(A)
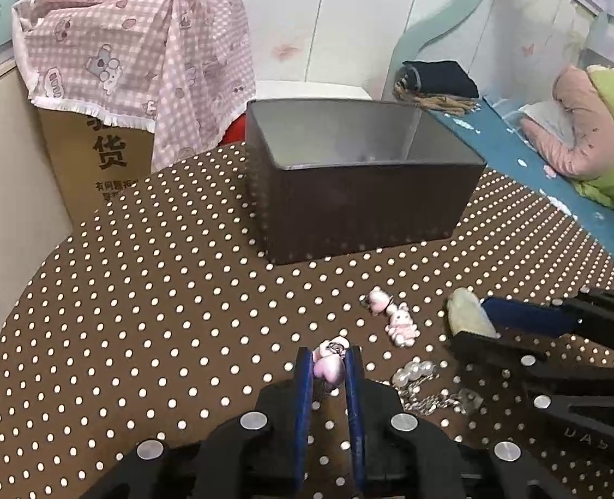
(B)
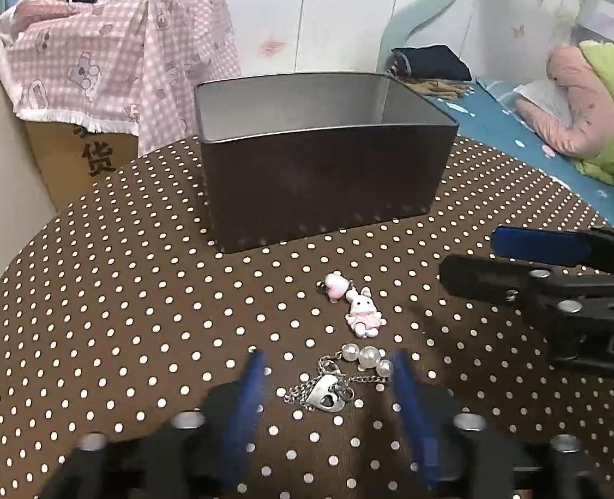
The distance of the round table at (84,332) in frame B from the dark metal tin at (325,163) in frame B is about 150 millimeters.
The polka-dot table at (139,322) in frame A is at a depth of 165 millimeters.
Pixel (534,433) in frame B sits 114 millimeters from the camera.
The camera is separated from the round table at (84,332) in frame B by 142 millimeters.
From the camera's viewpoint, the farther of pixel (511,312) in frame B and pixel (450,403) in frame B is pixel (511,312) in frame B.
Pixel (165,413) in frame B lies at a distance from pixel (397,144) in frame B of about 170 millimeters.
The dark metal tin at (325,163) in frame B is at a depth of 163 millimeters.
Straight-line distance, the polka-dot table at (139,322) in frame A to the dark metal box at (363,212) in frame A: 141 millimeters.
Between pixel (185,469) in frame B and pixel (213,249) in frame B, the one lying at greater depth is pixel (213,249) in frame B.
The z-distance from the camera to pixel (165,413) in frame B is 120 millimeters.
